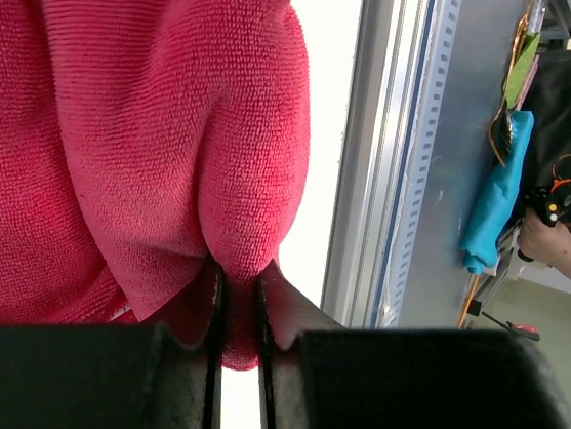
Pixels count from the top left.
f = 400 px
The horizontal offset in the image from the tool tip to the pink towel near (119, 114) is 3 cm left.
